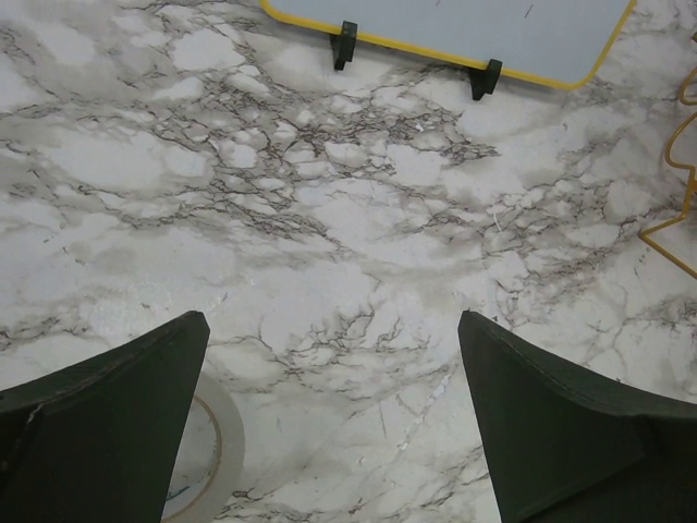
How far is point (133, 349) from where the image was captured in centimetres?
10.6

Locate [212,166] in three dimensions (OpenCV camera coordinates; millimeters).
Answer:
(-112, -81, 343)

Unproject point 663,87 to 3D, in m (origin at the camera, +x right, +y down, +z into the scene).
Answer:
(0.402, -0.231, 0.544)

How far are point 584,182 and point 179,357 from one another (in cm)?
47.3

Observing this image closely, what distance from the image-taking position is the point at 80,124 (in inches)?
12.53

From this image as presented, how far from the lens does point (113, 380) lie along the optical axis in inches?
3.57

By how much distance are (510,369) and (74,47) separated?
0.392m

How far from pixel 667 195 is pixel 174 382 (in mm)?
585

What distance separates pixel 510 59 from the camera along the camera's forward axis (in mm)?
418

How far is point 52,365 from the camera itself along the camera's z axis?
0.282m

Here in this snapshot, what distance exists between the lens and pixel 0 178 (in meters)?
0.295

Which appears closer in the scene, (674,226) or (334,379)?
(334,379)

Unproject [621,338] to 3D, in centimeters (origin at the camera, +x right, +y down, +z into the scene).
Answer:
(27.9, 7.4, 43.8)

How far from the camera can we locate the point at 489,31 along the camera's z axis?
398 mm

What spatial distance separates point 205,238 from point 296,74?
17.2cm

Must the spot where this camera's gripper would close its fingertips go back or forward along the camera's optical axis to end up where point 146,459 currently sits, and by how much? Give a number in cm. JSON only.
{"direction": "back", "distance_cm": 4.4}

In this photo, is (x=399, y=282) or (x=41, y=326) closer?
(x=41, y=326)

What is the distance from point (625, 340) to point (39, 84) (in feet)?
1.879

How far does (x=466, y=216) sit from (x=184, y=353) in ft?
1.085

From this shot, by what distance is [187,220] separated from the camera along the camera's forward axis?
12.94 inches

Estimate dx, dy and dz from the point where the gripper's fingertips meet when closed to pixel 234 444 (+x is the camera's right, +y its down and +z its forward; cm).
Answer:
(-6.7, 9.2, 11.7)

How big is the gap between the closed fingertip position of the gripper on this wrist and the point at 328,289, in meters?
0.203

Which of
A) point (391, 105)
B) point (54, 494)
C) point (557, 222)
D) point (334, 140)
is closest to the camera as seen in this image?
point (54, 494)

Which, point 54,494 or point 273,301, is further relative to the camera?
point 273,301

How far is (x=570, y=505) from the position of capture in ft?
0.253

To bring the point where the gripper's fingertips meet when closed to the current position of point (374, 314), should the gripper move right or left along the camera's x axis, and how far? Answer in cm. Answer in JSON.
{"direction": "right", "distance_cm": 2.5}

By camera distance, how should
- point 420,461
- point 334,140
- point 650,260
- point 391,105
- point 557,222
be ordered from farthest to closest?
1. point 650,260
2. point 557,222
3. point 391,105
4. point 334,140
5. point 420,461
